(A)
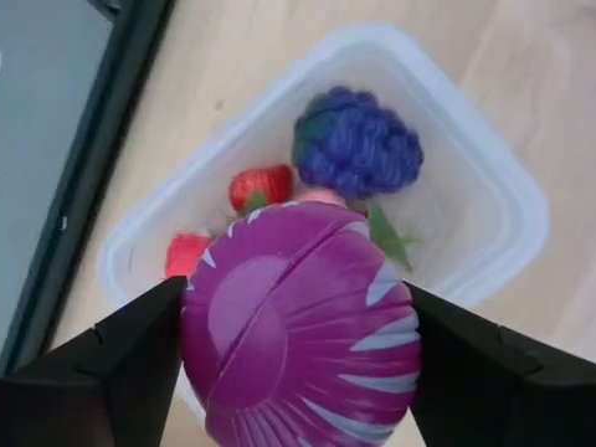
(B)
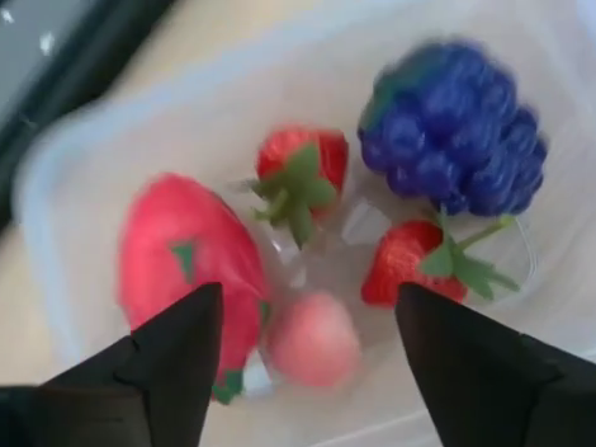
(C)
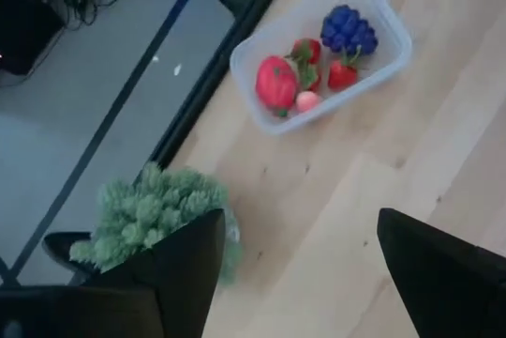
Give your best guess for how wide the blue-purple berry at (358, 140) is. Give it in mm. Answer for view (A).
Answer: 58 millimeters
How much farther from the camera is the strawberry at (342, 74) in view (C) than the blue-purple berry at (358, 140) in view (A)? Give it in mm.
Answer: 159 millimeters
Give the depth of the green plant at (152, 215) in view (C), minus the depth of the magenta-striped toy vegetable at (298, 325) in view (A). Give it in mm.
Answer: 174 millimeters
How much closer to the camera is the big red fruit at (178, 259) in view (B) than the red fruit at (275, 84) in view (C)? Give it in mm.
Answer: 211 millimeters
